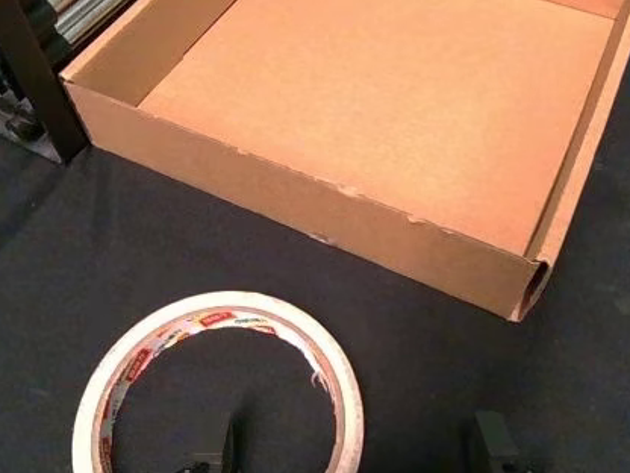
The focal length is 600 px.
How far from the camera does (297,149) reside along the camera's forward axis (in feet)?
0.871

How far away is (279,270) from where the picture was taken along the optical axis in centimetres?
23.0

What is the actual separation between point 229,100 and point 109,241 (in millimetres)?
90

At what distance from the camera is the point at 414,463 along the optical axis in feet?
0.613

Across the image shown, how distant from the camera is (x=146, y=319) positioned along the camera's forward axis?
21.2 cm

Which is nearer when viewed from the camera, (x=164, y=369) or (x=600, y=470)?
(x=600, y=470)

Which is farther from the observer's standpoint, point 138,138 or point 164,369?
point 138,138

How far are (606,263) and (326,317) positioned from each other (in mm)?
111

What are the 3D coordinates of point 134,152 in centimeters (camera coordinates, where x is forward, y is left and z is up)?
(25.7, 7.7, 3.6)

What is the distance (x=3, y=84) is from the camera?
26.0 centimetres

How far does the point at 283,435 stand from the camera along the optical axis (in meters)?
0.194

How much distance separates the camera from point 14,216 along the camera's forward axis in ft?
0.822

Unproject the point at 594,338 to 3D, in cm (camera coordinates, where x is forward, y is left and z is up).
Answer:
(20.9, -10.0, -3.7)

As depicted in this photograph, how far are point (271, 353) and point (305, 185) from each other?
61mm

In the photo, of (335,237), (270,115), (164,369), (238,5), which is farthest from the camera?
(238,5)

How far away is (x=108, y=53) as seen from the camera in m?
0.255

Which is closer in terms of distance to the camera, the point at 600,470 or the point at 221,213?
the point at 600,470

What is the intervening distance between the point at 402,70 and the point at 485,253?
133 mm

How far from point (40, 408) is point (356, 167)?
0.500 ft

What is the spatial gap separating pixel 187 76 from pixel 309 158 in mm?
82

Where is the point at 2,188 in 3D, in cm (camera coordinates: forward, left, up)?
(25.9, 13.4, 2.0)

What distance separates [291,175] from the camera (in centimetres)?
21.3

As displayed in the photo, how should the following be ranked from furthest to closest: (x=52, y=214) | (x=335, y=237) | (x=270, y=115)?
1. (x=270, y=115)
2. (x=52, y=214)
3. (x=335, y=237)
